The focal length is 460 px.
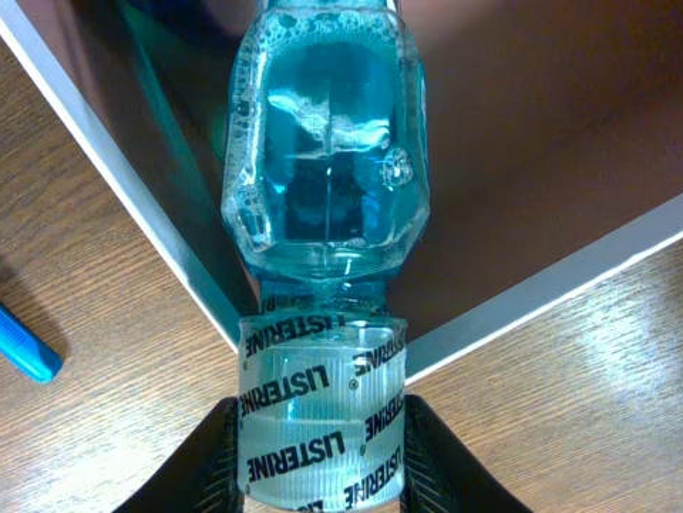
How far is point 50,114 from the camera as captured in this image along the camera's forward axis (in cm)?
16.8

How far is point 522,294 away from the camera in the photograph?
0.105 metres

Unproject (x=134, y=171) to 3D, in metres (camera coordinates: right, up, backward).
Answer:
(-0.042, 0.017, -0.091)

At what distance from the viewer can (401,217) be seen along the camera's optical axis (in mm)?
79

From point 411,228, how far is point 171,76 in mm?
128

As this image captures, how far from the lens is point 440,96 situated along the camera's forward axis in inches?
6.86

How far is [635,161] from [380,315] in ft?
0.340

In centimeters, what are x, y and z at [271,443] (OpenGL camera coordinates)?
(-1.2, -3.1, -7.5)

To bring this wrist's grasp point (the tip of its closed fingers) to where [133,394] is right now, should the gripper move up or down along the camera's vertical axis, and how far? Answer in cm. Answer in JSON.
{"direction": "down", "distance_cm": 2.8}

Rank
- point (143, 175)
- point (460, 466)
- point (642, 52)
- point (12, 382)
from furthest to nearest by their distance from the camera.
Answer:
point (12, 382) → point (642, 52) → point (143, 175) → point (460, 466)

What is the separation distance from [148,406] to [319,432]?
0.527 ft

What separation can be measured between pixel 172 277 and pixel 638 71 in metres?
0.197

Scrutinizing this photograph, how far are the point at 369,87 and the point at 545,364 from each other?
0.583 ft

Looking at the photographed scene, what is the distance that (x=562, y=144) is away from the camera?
180 millimetres

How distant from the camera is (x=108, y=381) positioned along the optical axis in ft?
0.656

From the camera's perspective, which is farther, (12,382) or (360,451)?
(12,382)

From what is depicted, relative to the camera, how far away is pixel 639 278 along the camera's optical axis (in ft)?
0.665

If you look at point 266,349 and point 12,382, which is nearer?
point 266,349

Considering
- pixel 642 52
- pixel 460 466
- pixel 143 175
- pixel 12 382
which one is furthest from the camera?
pixel 12 382

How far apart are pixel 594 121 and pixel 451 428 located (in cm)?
14.5

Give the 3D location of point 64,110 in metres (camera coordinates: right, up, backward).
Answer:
(-0.051, 0.027, -0.083)

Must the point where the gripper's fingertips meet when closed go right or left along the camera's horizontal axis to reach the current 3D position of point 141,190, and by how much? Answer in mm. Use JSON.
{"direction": "left", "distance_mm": 36}

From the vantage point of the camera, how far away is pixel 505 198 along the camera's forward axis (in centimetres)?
17.2

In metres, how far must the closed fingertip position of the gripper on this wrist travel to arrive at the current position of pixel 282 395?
0.023

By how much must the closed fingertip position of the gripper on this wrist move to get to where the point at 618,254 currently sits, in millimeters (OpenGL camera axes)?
(64, 34, -6)

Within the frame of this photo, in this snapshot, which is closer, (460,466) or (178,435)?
(460,466)

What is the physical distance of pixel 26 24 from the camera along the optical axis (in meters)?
0.084
